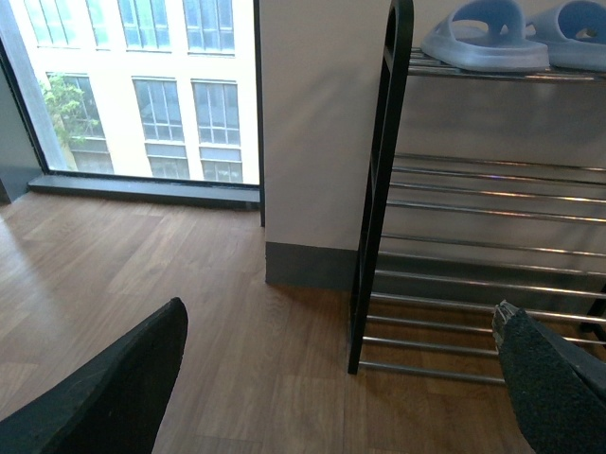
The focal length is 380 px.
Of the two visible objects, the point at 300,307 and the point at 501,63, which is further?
the point at 300,307

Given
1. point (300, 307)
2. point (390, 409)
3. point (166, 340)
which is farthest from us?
point (300, 307)

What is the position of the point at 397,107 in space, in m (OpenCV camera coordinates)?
(0.108, -0.143, 0.432)

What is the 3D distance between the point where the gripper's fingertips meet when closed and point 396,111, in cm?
38.3

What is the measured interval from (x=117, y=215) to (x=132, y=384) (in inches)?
49.77

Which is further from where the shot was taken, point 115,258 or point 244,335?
point 115,258

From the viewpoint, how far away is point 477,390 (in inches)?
26.32

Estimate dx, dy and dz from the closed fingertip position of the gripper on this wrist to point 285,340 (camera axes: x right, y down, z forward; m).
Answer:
(-0.043, 0.195, 0.648)

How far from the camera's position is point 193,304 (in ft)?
2.745

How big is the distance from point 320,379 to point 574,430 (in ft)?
2.127

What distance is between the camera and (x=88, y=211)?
4.032ft

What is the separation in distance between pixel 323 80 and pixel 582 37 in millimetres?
346

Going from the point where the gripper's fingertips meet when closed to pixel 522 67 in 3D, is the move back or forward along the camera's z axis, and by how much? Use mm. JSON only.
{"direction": "forward", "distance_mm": 323}

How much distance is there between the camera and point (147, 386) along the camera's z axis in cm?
7.9

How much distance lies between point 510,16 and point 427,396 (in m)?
0.586

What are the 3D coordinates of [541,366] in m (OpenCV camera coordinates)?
(0.051, 0.029, 0.079)

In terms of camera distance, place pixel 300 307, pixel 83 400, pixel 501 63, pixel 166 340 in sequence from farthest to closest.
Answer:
1. pixel 300 307
2. pixel 501 63
3. pixel 166 340
4. pixel 83 400

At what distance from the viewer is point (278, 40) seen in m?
0.599

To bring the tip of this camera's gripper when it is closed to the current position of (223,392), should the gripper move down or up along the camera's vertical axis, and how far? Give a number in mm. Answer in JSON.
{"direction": "down", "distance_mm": 258}

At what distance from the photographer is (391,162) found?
468mm

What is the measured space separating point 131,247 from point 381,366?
73.9 centimetres

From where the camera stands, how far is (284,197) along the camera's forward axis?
765mm

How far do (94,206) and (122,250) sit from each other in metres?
0.334

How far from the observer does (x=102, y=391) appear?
2.60 inches

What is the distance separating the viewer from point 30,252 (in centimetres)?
101.8

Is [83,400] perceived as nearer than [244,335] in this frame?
Yes

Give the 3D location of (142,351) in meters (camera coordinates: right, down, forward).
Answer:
(-0.033, 0.025, 0.077)
